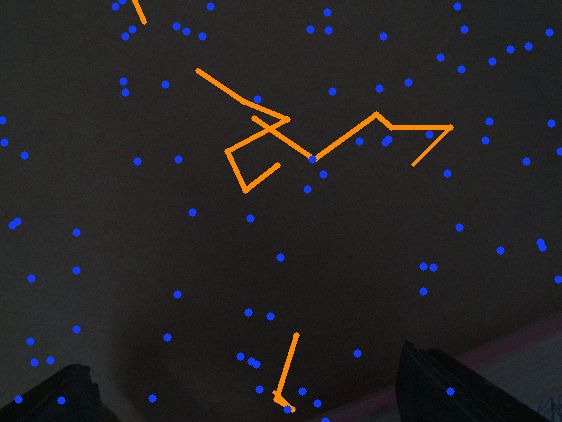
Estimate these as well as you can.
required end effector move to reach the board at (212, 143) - 1 cm to the left, 5 cm up, 4 cm forward
